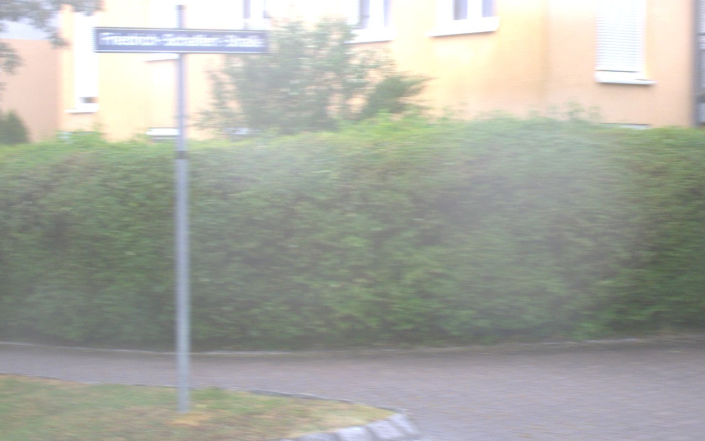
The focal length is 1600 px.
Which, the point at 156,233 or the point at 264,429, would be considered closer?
the point at 264,429

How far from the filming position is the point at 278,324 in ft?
53.2

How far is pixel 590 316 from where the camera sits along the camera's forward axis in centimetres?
1546

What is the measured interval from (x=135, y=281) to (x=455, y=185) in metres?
4.21

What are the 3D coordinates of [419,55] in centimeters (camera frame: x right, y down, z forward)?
(98, -241, 2350)

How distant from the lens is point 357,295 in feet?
50.9

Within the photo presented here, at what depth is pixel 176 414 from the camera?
9781 millimetres

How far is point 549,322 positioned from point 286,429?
20.7ft

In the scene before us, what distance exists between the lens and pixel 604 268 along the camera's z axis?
15042 millimetres

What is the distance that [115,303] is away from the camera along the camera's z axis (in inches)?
699

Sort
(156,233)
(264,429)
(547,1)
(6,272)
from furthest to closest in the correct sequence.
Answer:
(547,1)
(6,272)
(156,233)
(264,429)

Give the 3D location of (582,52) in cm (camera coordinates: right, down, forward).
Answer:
(308, -223, 2138)

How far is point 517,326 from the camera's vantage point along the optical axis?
15.2 meters

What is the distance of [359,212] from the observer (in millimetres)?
15510

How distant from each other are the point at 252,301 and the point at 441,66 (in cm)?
786

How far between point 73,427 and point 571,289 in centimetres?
650

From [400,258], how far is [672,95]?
8249mm

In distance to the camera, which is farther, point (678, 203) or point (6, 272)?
point (6, 272)

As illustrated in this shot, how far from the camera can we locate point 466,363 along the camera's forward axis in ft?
46.9

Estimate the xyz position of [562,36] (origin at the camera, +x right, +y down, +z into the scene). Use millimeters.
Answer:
(2775, -2414, 21147)

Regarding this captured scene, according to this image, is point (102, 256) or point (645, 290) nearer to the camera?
point (645, 290)

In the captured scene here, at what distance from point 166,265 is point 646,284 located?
514 cm

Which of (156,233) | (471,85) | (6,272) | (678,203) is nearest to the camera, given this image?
(678,203)
